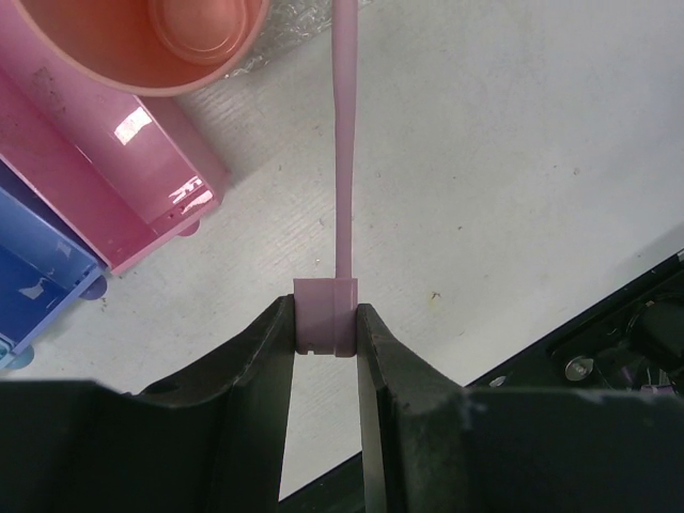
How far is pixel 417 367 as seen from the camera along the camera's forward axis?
86 millimetres

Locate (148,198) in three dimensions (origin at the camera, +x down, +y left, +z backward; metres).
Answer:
(-0.043, 0.132, -0.287)

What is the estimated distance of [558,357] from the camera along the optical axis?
395 millimetres

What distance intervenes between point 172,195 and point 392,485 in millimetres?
271

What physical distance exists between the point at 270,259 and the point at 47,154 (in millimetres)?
154

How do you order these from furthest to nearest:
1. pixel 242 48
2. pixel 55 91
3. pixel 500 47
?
pixel 500 47
pixel 55 91
pixel 242 48

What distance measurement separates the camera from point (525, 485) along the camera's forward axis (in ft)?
0.10

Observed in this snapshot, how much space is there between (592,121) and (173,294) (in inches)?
13.62

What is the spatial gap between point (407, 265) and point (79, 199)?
232mm

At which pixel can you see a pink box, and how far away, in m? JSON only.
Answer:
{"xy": [119, 181], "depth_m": 0.280}

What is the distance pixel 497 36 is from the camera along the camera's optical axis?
282 millimetres

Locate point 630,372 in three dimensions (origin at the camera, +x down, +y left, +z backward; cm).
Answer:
(11.0, -28.8, -41.2)

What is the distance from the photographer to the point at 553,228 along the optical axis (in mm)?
348

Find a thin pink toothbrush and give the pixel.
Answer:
(344, 160)

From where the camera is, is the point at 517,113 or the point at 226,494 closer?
the point at 226,494

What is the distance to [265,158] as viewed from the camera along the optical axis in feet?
0.96

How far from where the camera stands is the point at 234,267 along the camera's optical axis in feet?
1.05

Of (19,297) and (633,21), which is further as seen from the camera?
(633,21)

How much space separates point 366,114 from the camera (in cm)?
29.1
